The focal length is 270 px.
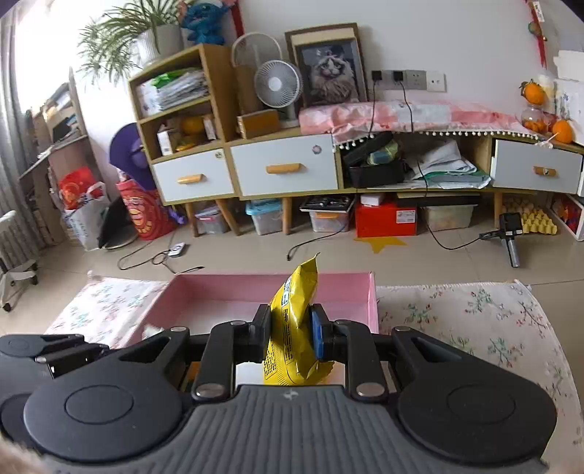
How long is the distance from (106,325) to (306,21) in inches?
46.20

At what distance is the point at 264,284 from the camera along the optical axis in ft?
1.042

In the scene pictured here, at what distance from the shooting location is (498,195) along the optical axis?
0.768 m

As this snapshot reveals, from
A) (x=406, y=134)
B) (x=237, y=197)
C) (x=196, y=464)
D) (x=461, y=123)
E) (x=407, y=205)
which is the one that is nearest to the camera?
(x=196, y=464)

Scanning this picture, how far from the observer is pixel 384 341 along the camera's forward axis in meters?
0.086

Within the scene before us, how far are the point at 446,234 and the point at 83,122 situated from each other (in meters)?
2.139

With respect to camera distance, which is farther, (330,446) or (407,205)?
(407,205)

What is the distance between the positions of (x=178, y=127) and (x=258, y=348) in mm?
1172

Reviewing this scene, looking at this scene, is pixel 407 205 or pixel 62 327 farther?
pixel 407 205

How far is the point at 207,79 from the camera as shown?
0.772 meters

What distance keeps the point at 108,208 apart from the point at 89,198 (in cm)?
22.3

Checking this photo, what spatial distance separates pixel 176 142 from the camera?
39.55 inches

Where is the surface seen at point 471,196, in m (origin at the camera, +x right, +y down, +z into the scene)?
(0.651, -0.187, 0.803)

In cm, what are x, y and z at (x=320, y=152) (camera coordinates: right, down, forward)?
(10.1, -31.3, 84.3)

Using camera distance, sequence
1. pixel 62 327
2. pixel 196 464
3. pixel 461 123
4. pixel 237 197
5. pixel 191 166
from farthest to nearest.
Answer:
pixel 237 197 → pixel 191 166 → pixel 461 123 → pixel 62 327 → pixel 196 464

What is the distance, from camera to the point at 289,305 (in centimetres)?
12.8

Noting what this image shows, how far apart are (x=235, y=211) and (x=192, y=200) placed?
192mm

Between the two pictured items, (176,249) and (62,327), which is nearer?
(62,327)

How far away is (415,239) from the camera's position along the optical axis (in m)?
0.917

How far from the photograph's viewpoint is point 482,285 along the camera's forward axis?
0.911 feet

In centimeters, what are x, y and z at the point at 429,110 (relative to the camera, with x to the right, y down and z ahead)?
(45.7, -45.3, 72.2)

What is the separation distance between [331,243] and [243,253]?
337 mm

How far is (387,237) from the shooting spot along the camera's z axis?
3.127 feet
